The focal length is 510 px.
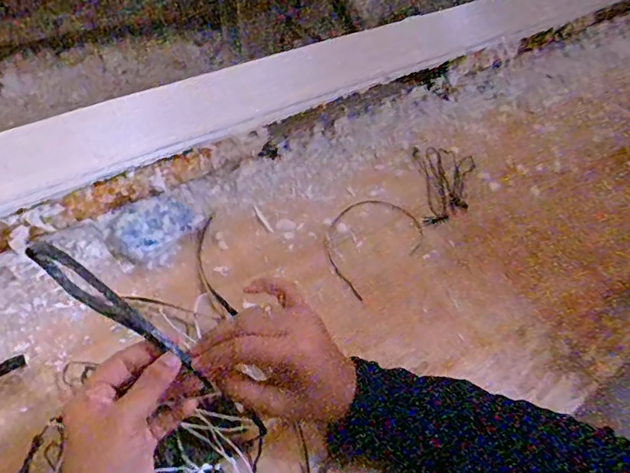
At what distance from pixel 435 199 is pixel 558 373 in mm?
252

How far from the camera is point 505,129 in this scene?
2.573ft

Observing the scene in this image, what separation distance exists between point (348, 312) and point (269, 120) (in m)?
0.274

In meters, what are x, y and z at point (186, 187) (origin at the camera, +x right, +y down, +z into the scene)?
(-0.154, -0.059, 0.616)

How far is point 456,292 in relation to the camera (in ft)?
1.834

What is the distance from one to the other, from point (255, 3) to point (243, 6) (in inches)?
1.88

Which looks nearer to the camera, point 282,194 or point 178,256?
point 178,256

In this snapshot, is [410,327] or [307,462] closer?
[307,462]

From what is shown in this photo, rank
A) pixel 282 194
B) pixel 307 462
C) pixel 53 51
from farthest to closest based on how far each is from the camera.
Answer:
pixel 53 51 → pixel 282 194 → pixel 307 462

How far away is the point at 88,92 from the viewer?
2172 mm

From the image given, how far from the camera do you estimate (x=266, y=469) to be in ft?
1.311

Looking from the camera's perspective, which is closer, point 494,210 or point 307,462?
point 307,462

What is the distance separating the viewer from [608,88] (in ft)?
2.844

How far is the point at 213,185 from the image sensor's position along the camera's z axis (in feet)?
2.048

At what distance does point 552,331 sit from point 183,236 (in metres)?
0.394

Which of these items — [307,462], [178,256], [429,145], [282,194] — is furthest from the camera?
[429,145]

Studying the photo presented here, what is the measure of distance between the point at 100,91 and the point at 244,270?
1.961 metres

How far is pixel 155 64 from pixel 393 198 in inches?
74.01

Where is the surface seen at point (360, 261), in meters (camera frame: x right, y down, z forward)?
(0.050, 0.027, 0.570)

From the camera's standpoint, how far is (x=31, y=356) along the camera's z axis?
45.1 centimetres

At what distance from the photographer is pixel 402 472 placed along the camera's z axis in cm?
41.2

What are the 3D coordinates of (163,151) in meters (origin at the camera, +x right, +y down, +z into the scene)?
(-0.168, -0.095, 0.570)

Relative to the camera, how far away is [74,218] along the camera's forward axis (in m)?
0.551
